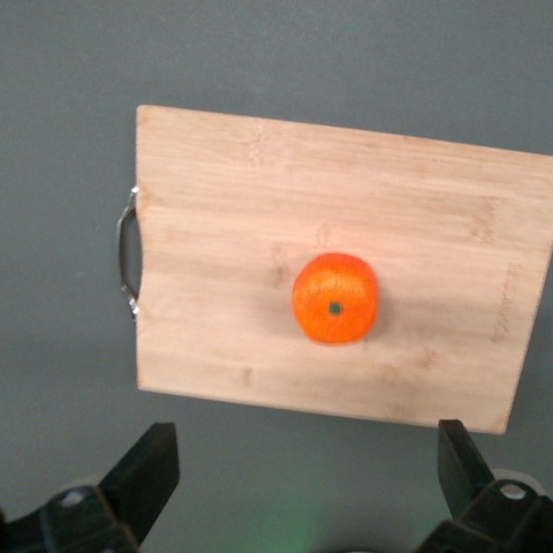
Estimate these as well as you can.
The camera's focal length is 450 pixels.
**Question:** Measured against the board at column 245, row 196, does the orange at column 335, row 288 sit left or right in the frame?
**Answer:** Right.

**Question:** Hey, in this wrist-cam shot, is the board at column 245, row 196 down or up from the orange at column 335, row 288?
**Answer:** Up.

